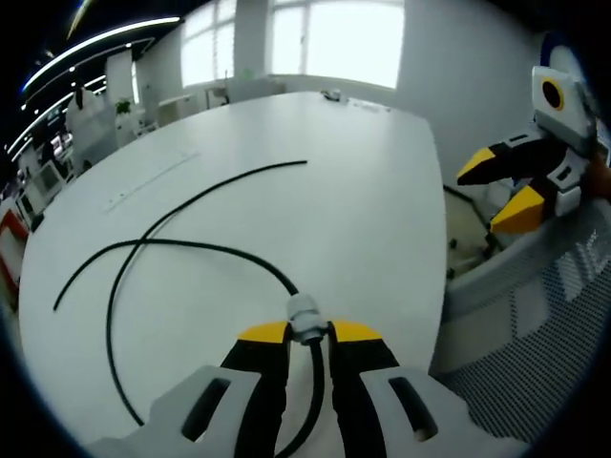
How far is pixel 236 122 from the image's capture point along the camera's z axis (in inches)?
25.97

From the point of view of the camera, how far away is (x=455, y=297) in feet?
0.62

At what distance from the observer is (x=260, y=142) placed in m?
0.49

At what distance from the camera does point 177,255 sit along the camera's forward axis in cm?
21.6

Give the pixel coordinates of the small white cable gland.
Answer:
[304,313]

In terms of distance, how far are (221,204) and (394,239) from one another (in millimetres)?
262

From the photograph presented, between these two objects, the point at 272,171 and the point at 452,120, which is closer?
the point at 272,171

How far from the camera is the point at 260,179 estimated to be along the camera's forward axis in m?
0.35

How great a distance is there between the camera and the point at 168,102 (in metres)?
1.96

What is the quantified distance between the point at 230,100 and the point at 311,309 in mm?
1451

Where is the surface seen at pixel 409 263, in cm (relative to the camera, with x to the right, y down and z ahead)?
(12.8, 4.2, 23.4)

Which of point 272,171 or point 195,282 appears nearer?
point 195,282

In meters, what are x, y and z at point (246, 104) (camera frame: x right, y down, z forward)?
(-0.372, -0.759, 1.000)

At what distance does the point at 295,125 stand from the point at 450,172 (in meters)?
2.03

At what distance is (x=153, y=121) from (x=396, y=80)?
279.1 cm

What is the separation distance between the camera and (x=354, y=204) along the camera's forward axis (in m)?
0.31

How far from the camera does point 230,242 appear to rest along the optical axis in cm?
23.9

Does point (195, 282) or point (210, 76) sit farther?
point (210, 76)
